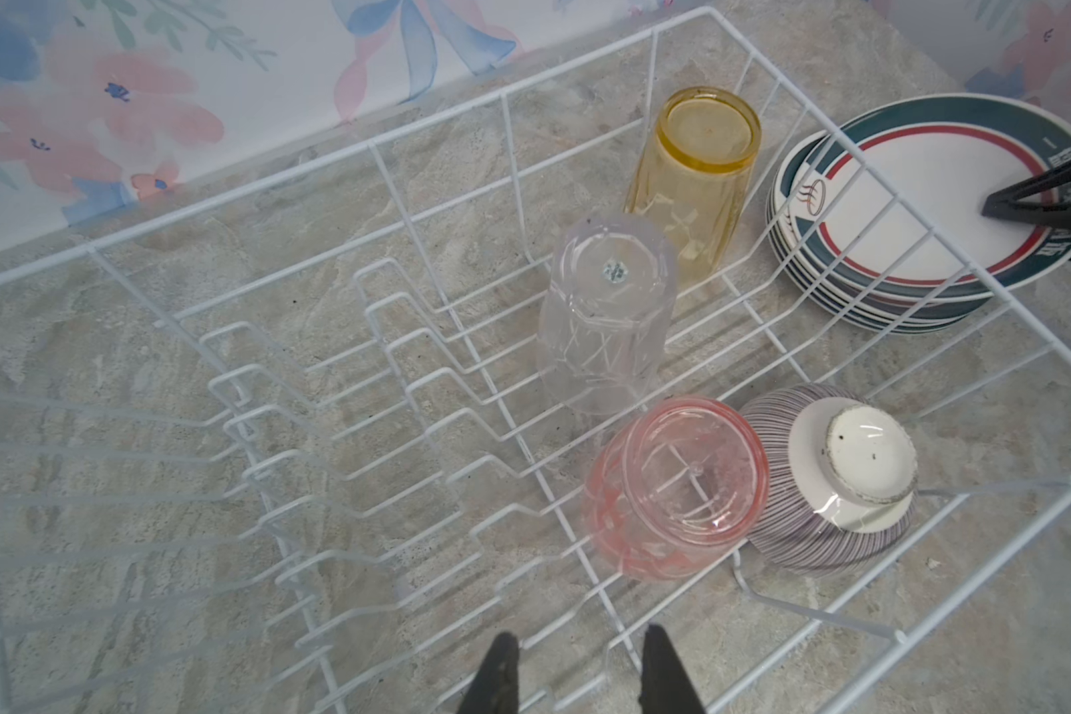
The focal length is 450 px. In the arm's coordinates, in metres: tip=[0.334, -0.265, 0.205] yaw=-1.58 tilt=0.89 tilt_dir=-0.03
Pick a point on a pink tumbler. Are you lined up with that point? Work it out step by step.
Pink tumbler: pixel (676, 486)
Going straight down, the gripper lands at: (559, 628)
Error right in the picture ≈ 0.049 m
Error up in the picture ≈ 0.053 m
Picture right, in the arm's axes = (cos(yaw), sin(yaw)) = (cos(-1.58), sin(-1.58)) = (-0.009, -1.000)
Picture up, in the arm's axes = (-sin(yaw), cos(yaw)) = (1.000, -0.009)
Move = error right * picture right + error up * picture up = 0.049 * (-0.009, -1.000) + 0.053 * (1.000, -0.009) = (0.053, -0.049) m
New position = tip + move = (0.334, -0.265) + (0.053, -0.049) = (0.387, -0.314) m
Distance to move = sqrt(0.053^2 + (-0.049)^2) = 0.072 m
Lined up (within 0.02 m)? 0.072 >= 0.02, so no
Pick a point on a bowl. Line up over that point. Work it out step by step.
Bowl: pixel (836, 480)
Going straight down, the gripper lands at: (559, 628)
Error right in the picture ≈ 0.139 m
Error up in the picture ≈ 0.064 m
Picture right, in the arm's axes = (cos(yaw), sin(yaw)) = (cos(-1.58), sin(-1.58)) = (-0.009, -1.000)
Picture up, in the arm's axes = (-sin(yaw), cos(yaw)) = (1.000, -0.009)
Move = error right * picture right + error up * picture up = 0.139 * (-0.009, -1.000) + 0.064 * (1.000, -0.009) = (0.063, -0.140) m
New position = tip + move = (0.334, -0.265) + (0.063, -0.140) = (0.397, -0.405) m
Distance to move = sqrt(0.063^2 + (-0.140)^2) = 0.154 m
Already lined up (within 0.02 m)? 0.154 >= 0.02, so no
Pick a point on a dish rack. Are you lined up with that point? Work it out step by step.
Dish rack: pixel (358, 432)
Going straight down, the gripper lands at: (559, 628)
Error right in the picture ≈ -0.137 m
Error up in the picture ≈ 0.115 m
Picture right, in the arm's axes = (cos(yaw), sin(yaw)) = (cos(-1.58), sin(-1.58)) = (-0.009, -1.000)
Picture up, in the arm's axes = (-sin(yaw), cos(yaw)) = (1.000, -0.009)
Move = error right * picture right + error up * picture up = -0.137 * (-0.009, -1.000) + 0.115 * (1.000, -0.009) = (0.116, 0.136) m
New position = tip + move = (0.334, -0.265) + (0.116, 0.136) = (0.450, -0.129) m
Distance to move = sqrt(0.116^2 + 0.136^2) = 0.179 m
Lined up (within 0.02 m)? 0.179 >= 0.02, so no
